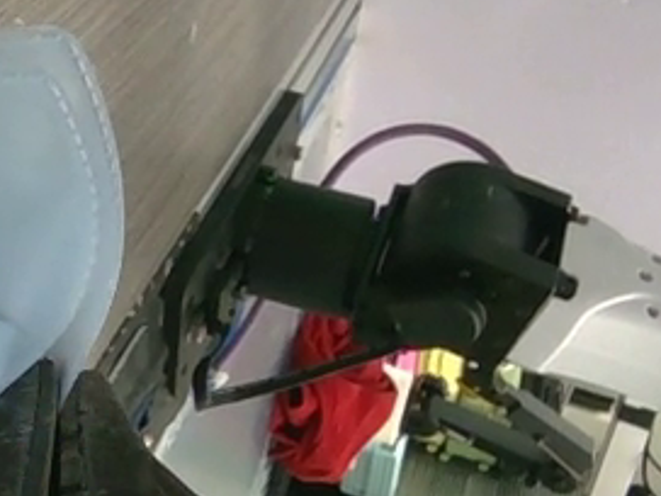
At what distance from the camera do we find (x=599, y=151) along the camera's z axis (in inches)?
31.85

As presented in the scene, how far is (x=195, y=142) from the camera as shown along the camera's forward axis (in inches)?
17.30

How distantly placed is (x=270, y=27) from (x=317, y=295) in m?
0.132

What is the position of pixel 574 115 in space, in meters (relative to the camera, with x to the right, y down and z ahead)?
(0.163, -0.093, 0.797)

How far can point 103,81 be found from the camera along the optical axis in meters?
0.311

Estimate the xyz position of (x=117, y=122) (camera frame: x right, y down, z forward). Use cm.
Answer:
(-6.9, -4.1, 33.5)

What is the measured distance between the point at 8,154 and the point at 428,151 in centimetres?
71.8

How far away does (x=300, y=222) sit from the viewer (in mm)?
518

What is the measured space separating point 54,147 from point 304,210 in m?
0.389

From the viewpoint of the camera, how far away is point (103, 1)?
0.296m

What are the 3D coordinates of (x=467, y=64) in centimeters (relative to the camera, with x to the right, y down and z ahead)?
(9.2, -13.1, 79.3)

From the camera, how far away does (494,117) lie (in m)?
0.811

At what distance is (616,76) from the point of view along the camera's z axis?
0.774 m

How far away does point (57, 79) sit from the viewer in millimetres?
129

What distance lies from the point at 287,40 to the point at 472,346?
192 mm

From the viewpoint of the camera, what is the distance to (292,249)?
516mm
